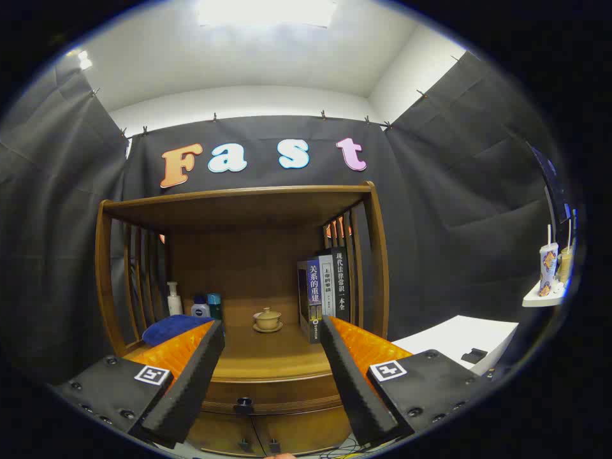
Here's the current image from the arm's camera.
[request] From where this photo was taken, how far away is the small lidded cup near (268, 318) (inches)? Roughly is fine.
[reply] 23
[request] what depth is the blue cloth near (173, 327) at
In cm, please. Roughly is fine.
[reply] 42
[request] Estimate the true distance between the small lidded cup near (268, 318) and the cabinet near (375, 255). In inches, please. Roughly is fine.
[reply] 15
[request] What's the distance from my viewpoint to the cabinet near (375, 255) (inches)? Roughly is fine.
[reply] 16
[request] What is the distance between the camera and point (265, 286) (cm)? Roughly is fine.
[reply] 70
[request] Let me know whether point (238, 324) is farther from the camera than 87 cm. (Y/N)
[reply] N
